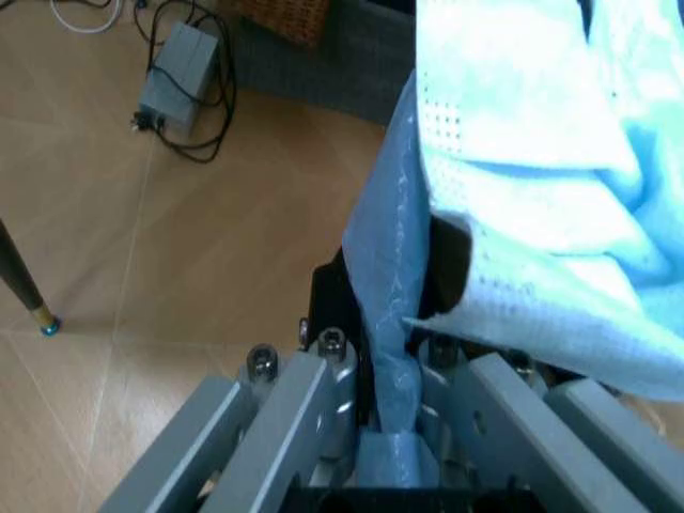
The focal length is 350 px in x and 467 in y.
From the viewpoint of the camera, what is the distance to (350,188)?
3.360ft

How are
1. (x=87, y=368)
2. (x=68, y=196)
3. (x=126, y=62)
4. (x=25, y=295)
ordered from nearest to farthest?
(x=25, y=295) < (x=87, y=368) < (x=68, y=196) < (x=126, y=62)

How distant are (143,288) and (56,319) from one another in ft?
0.554

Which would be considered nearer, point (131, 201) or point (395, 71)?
point (131, 201)

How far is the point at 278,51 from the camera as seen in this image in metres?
1.001

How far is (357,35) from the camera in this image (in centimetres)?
108.6

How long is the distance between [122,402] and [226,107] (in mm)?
638

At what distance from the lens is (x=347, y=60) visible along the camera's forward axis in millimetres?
1051

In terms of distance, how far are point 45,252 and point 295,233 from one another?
57.1 centimetres

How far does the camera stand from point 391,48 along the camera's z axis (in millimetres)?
1109

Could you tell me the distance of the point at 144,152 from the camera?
0.902 meters

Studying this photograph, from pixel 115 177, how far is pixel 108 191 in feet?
0.110

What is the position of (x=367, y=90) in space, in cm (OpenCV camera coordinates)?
(7.8, -39.0, 106.2)

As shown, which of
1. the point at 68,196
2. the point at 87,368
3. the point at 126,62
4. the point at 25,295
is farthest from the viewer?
the point at 126,62

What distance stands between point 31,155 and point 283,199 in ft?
2.000

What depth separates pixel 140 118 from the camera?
911 millimetres

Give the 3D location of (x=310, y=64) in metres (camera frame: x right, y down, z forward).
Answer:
(-0.092, -0.434, 1.023)

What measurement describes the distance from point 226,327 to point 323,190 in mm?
392

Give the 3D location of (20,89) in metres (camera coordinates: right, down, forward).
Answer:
(-0.814, -0.325, 0.869)

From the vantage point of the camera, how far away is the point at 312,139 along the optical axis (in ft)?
3.425

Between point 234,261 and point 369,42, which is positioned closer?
point 234,261

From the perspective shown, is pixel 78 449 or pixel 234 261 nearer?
pixel 78 449

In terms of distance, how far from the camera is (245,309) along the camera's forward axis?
84.7 cm
